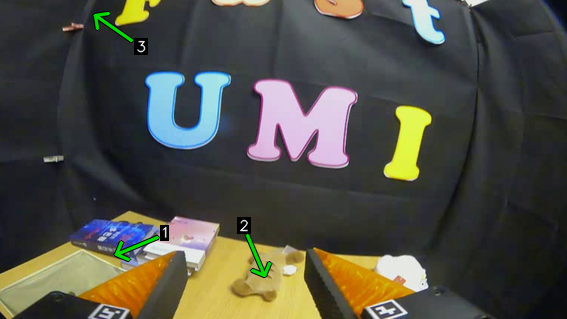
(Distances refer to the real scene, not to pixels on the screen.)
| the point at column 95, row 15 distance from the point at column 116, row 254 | 1239 millimeters. |
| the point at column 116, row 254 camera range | 531 millimeters. |
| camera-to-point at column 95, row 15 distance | 724 millimeters. |
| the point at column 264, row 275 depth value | 559 millimeters. |
